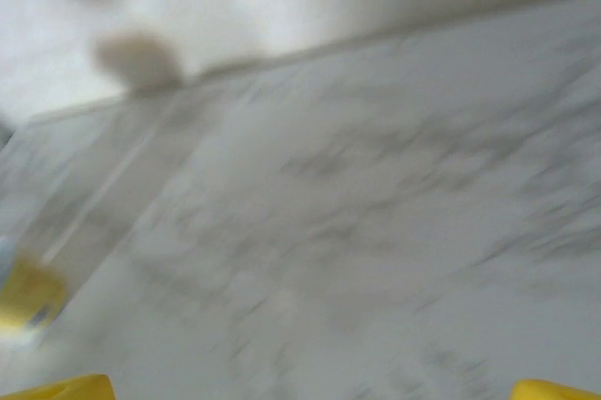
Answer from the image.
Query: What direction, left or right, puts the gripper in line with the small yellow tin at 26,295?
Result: left
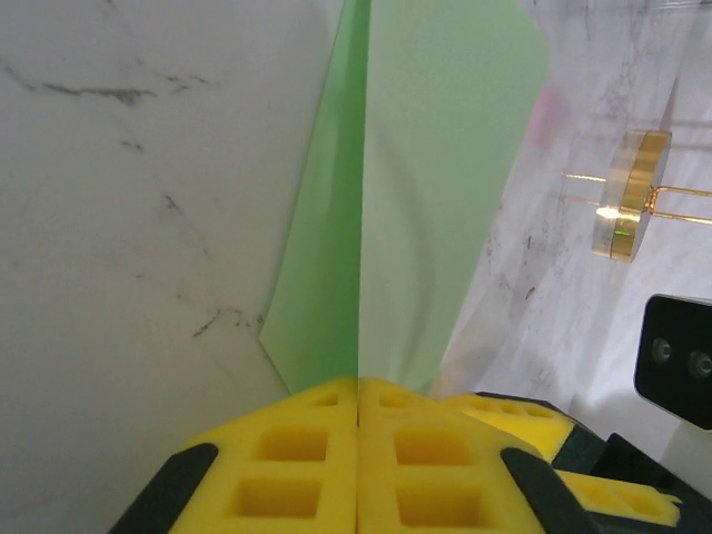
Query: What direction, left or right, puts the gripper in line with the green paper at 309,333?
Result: left
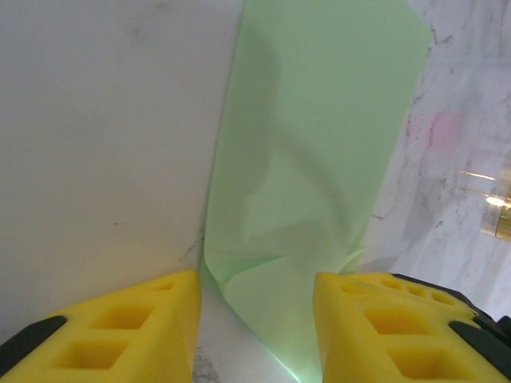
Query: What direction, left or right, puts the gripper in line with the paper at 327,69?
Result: right
